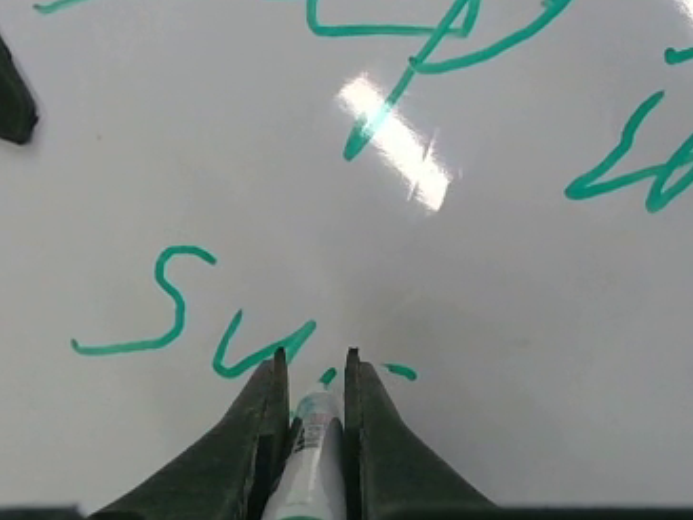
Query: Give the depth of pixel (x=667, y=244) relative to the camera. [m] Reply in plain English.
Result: Pixel (x=667, y=244) has a depth from the camera of 0.180 meters.
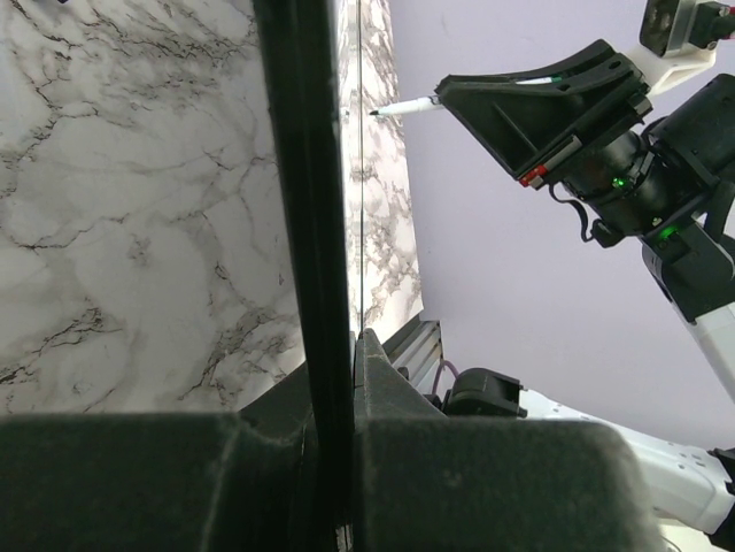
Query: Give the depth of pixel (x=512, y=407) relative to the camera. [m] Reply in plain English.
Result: Pixel (x=512, y=407) has a depth from the camera of 0.445 meters.
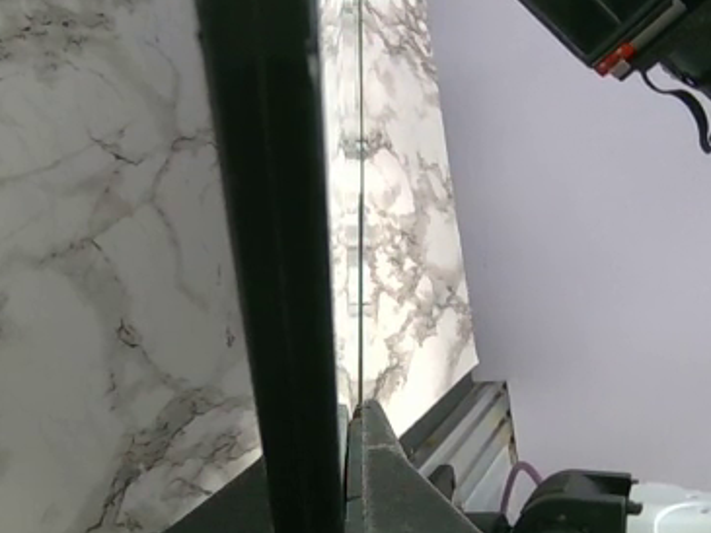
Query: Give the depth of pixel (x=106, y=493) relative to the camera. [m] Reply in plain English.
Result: Pixel (x=106, y=493) has a depth from the camera of 0.265 meters.
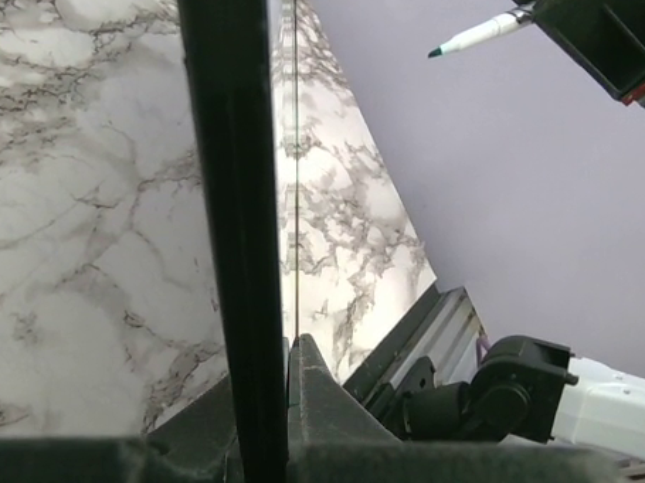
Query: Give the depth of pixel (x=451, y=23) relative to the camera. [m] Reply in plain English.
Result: Pixel (x=451, y=23) has a depth from the camera of 0.703 meters.
